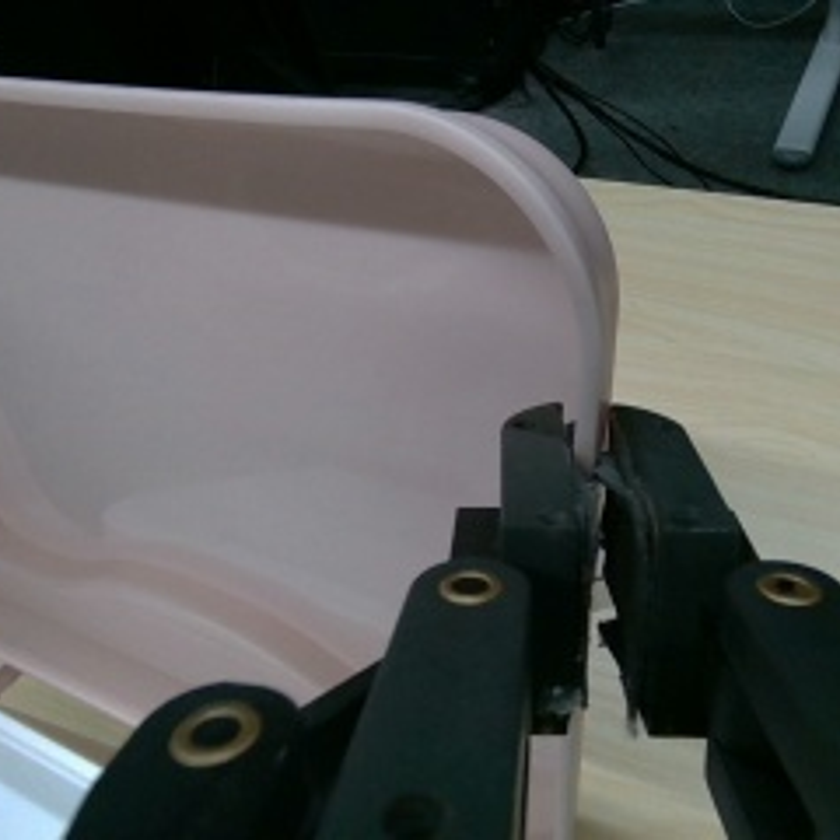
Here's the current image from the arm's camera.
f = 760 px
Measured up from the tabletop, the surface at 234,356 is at 19.5 centimeters.
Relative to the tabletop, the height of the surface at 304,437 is 18.1 centimeters.
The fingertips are 21.5 centimeters off the tabletop.
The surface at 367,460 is 18.0 centimeters above the tabletop.
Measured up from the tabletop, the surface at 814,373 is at 0.0 centimeters.
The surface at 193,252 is 21.5 centimeters above the tabletop.
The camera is 31.1 centimeters above the tabletop.
